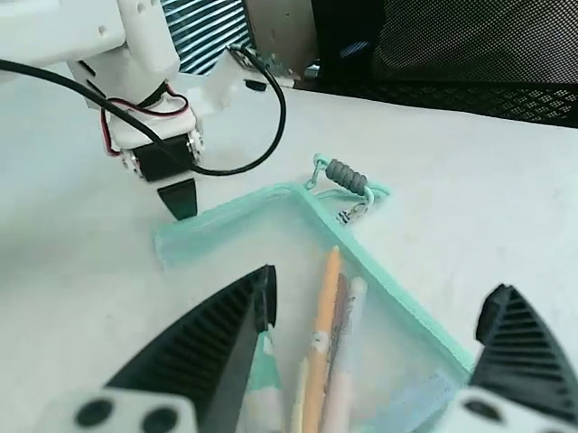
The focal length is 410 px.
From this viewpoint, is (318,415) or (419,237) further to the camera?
(419,237)

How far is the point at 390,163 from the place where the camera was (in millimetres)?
379

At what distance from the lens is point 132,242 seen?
1.126 ft

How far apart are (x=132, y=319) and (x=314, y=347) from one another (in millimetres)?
128

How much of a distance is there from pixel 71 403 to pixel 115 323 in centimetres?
22.6

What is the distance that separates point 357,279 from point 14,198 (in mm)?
343

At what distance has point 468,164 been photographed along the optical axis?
364mm

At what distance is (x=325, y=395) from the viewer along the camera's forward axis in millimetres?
229

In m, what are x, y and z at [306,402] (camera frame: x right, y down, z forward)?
(0.012, 0.105, 0.225)

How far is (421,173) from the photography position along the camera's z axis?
362mm

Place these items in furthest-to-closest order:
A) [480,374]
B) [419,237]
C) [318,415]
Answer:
[419,237]
[318,415]
[480,374]

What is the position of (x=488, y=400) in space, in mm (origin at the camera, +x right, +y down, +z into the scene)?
(36, 33, 72)

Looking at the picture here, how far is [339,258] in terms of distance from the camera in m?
0.299

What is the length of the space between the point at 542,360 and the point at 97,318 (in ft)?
0.905

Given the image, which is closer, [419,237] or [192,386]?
[192,386]

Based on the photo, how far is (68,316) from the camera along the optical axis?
0.956 feet

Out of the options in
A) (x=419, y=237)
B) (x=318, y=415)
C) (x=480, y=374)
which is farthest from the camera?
(x=419, y=237)

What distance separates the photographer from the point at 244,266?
1.011 ft

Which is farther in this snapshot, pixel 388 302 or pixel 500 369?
pixel 388 302

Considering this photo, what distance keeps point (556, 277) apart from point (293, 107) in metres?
0.314

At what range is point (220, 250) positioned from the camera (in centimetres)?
32.3

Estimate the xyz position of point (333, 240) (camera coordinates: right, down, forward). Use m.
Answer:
(0.037, 0.022, 0.315)

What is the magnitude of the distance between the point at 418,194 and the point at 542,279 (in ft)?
0.362
